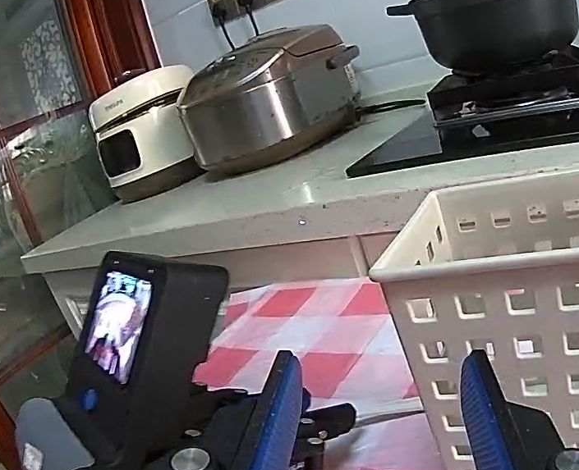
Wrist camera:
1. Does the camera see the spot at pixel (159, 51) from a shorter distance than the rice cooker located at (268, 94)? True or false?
False
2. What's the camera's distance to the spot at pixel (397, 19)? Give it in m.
Around 0.958 m
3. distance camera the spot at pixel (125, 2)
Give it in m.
Around 1.255 m
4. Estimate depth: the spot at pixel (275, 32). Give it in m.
Around 0.870 m
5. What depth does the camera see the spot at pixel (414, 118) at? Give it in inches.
Around 32.2 in
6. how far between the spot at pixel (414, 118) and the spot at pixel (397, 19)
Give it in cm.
Around 28.4 cm
